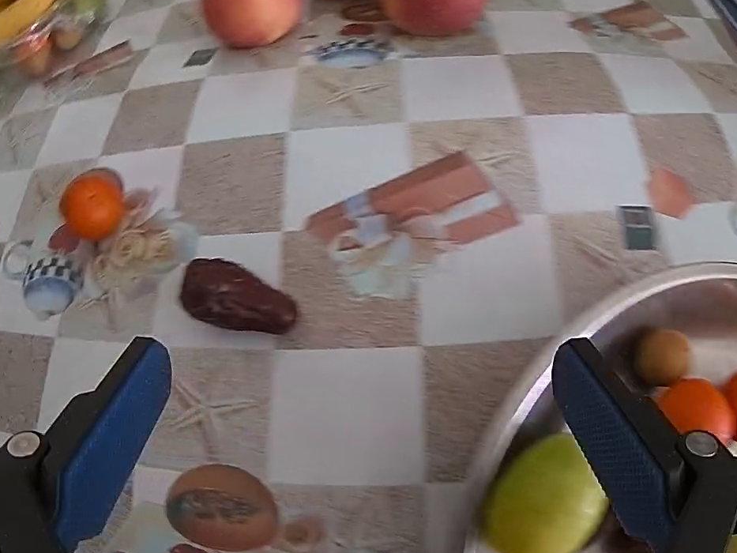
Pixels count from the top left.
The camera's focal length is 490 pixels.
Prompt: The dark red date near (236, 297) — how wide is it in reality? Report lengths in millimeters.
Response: roughly 28 mm

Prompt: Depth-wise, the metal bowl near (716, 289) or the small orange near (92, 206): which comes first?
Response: the metal bowl

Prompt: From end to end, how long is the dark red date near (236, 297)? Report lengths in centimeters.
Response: roughly 5 cm

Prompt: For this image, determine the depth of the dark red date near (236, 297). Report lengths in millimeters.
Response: roughly 203 mm

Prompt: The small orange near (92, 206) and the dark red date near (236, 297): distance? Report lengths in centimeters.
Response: roughly 11 cm

